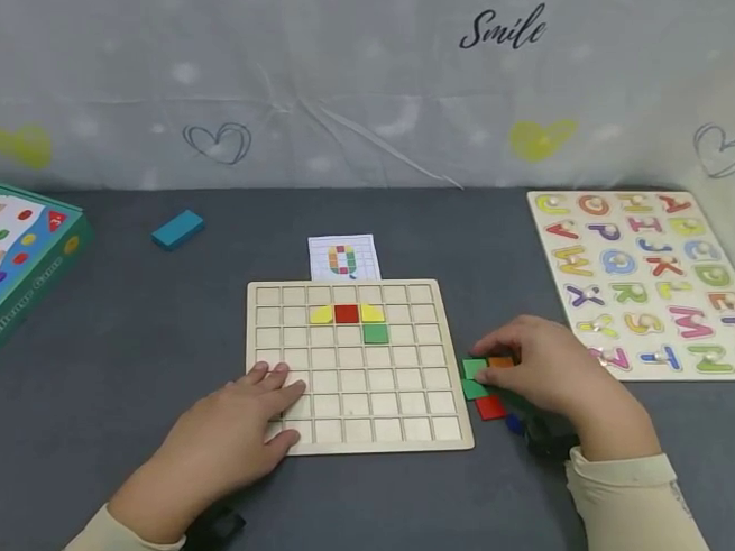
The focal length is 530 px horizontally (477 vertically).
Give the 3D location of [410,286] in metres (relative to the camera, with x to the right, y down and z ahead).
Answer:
(0.048, 0.015, 0.631)

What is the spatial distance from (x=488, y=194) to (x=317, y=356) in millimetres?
366

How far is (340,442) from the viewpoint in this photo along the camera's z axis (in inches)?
20.04

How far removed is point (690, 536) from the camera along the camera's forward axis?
407 mm

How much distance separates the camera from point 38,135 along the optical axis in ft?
1.929

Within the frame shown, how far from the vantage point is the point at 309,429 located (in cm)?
51.1

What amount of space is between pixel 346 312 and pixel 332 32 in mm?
312

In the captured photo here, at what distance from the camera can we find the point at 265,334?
57.0 centimetres

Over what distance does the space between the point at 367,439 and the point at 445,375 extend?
0.114 meters

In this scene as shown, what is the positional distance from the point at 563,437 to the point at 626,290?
0.796 feet

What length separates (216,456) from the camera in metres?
0.393

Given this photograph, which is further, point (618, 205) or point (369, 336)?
point (618, 205)

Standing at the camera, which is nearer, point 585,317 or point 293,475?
point 293,475

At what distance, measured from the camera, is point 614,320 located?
2.060 feet

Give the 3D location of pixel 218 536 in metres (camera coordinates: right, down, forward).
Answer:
(-0.126, 0.245, 0.424)

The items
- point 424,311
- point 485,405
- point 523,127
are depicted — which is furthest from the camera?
point 523,127

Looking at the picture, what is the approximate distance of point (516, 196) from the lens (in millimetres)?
759

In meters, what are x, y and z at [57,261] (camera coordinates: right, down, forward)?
(-0.352, -0.018, 0.574)

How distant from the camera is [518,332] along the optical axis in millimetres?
528

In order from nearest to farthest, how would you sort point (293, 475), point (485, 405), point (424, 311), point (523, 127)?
1. point (293, 475)
2. point (485, 405)
3. point (424, 311)
4. point (523, 127)

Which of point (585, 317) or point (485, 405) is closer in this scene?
point (485, 405)

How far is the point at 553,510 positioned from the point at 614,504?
0.086m

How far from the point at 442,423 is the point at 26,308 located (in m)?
0.460
